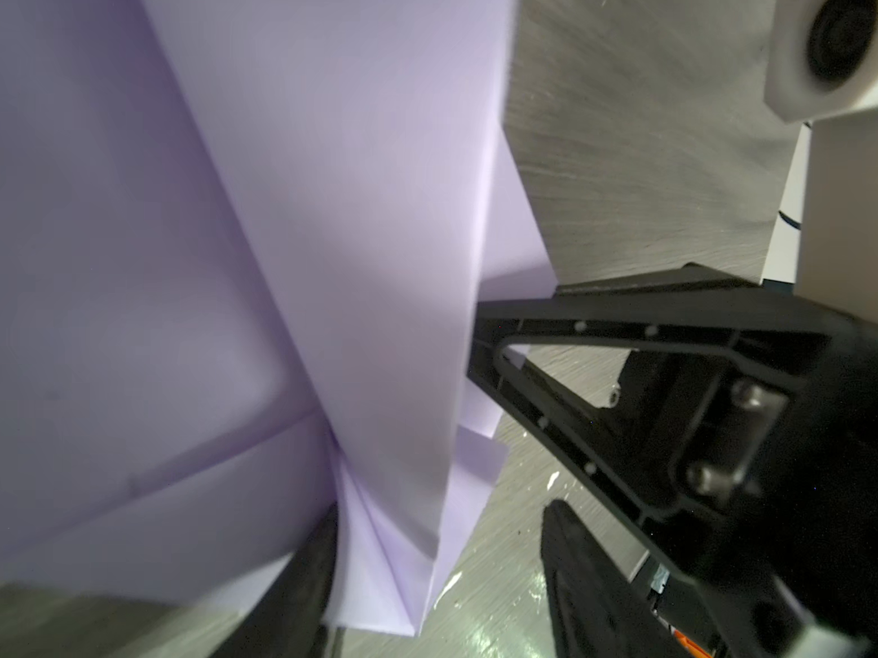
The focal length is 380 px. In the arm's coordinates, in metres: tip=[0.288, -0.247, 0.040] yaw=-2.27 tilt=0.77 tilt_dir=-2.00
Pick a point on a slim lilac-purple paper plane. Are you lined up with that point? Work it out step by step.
Slim lilac-purple paper plane: at (216, 218)
Where the gripper would land if lowered straight down: (377, 471)
Gap right in the image: about -0.034 m
Gap up in the image: about 0.071 m
Image right, in the arm's axes = (cos(yaw), sin(yaw)) = (cos(-2.27), sin(-2.27)) = (-0.644, -0.765)
Image up, in the arm's axes = (-sin(yaw), cos(yaw)) = (0.765, -0.644)
Move = gap right * image right + gap up * image up = -0.034 * (-0.644, -0.765) + 0.071 * (0.765, -0.644) = (0.076, -0.020) m
Target = tip + move = (0.288, -0.247) + (0.076, -0.020) = (0.364, -0.267) m
Distance to move = sqrt(0.076^2 + (-0.020)^2) = 0.079 m
Lined up (within 0.02 m)? 0.079 >= 0.02, so no
